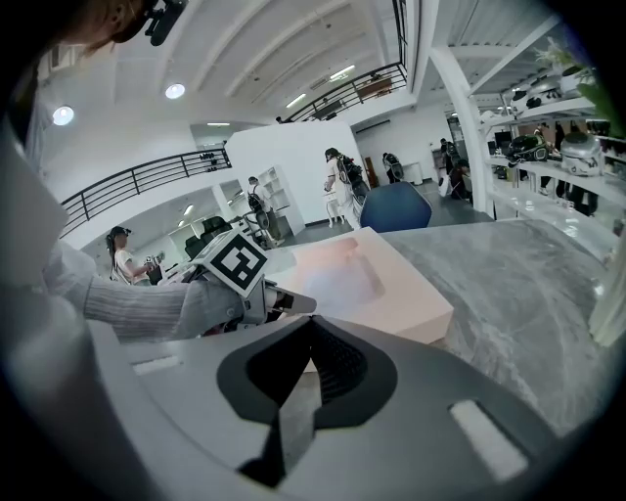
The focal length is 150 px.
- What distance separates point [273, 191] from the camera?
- 3.933 metres
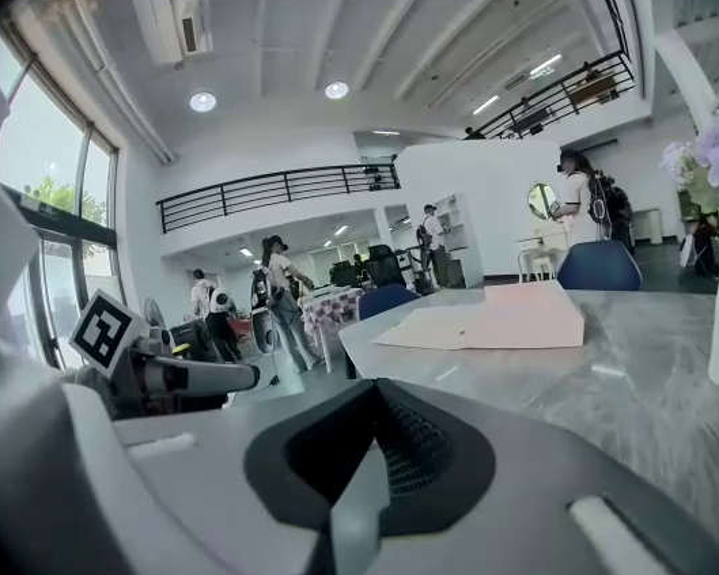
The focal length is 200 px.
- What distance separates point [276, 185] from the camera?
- 4.550 metres
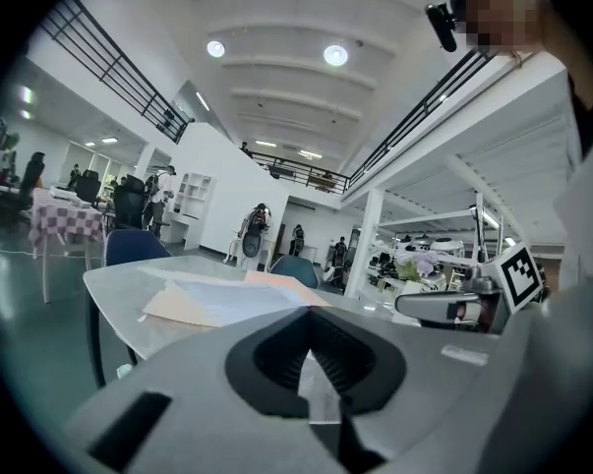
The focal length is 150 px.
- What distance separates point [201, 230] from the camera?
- 3.533 metres
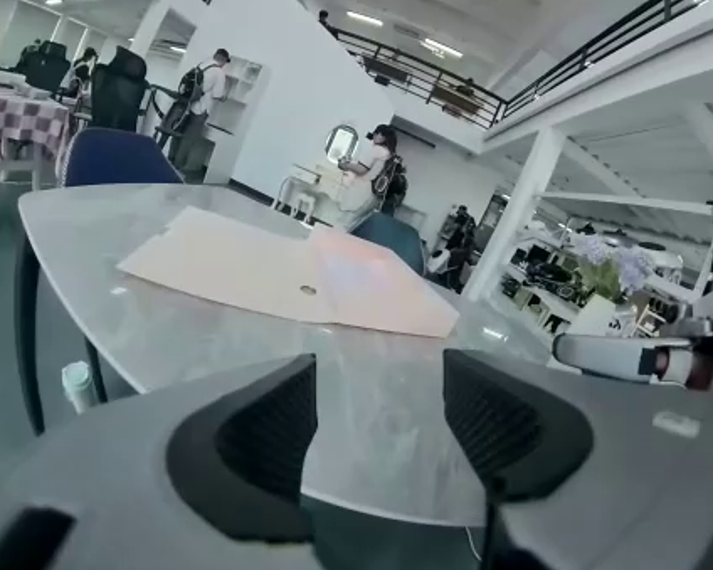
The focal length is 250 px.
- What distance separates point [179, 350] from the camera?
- 0.229 metres
